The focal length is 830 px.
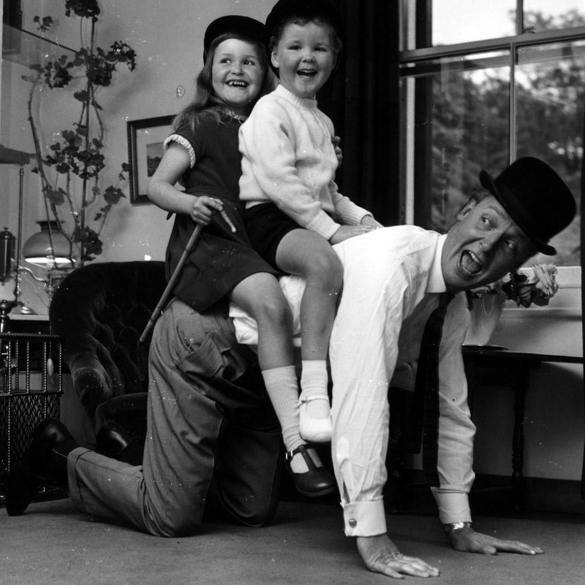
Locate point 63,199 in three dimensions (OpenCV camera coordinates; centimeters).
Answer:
(-131, -53, 476)

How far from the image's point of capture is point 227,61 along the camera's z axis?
264cm

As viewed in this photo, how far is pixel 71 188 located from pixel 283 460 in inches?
105

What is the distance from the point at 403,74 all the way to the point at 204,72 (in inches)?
63.0

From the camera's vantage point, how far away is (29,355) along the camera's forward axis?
3188 mm

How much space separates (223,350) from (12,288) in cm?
284

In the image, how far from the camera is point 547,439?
11.4 ft

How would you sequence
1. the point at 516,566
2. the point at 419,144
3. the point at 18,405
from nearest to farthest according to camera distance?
the point at 516,566 → the point at 18,405 → the point at 419,144

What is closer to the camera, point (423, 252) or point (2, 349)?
point (423, 252)

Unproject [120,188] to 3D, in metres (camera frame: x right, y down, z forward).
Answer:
(-0.98, -0.60, 4.77)

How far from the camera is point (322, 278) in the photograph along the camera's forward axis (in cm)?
207

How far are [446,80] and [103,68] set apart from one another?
1.93 m

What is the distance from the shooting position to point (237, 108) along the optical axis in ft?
8.84

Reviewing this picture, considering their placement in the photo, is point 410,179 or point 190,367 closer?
point 190,367

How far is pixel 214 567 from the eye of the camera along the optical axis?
202 cm

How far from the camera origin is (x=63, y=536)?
94.7 inches

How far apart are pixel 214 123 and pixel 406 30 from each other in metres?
1.78

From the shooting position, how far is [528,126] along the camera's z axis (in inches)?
149

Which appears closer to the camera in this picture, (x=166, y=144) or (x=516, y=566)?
(x=516, y=566)

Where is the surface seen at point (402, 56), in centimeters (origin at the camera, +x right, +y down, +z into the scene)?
(53, -113, 398)

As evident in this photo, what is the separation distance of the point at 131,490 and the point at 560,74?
2.62 meters

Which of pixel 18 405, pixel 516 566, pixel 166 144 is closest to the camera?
pixel 516 566

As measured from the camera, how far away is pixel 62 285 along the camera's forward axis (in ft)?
11.3
